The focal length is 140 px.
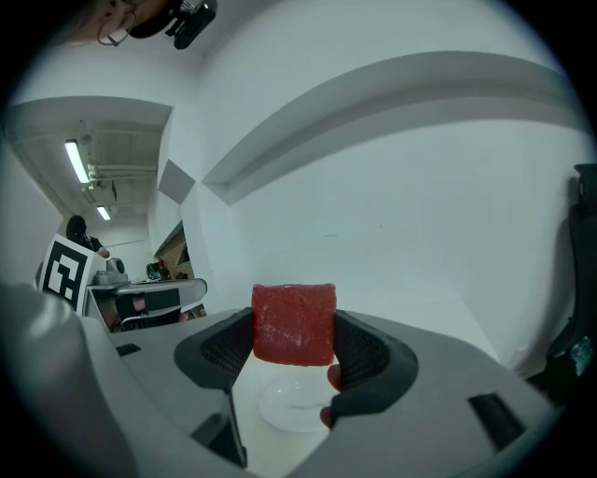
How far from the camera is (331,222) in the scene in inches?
19.19

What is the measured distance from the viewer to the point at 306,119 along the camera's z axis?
1.357 ft

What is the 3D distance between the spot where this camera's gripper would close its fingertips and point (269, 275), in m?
0.628

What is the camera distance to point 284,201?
0.578 metres

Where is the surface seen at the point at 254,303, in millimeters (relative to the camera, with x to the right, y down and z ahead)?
(-33, 47, 95)

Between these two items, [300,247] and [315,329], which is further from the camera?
[300,247]

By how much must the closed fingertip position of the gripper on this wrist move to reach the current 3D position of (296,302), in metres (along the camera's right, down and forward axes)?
(0.005, -0.009, -0.014)

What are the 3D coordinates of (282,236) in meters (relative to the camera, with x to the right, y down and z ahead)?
(-0.073, -0.010, 0.613)

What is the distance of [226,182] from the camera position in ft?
2.534

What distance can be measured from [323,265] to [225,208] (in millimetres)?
646

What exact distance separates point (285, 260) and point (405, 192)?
517 mm

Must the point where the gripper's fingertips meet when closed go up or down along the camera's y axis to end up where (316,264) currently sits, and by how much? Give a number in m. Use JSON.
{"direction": "down", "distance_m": 0.048}

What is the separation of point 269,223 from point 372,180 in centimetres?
45.8

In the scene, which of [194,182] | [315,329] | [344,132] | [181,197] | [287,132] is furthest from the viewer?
[181,197]

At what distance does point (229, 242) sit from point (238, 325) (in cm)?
78.9

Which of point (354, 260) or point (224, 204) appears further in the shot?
point (224, 204)

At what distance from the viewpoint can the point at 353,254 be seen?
0.464 metres

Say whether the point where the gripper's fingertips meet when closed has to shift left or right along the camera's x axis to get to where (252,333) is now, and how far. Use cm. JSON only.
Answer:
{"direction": "left", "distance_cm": 2.7}

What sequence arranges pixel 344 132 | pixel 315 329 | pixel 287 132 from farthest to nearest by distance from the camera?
pixel 287 132, pixel 344 132, pixel 315 329

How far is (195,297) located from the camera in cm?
13.8

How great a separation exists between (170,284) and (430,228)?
1.870ft

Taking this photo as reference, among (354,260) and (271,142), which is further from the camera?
(271,142)

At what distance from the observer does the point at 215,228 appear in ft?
2.353

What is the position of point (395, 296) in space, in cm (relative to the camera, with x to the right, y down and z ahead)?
(32.7, 19.4, 40.2)

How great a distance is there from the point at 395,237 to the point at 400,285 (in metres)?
0.160

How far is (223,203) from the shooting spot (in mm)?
765

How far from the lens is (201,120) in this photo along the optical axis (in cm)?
60.5
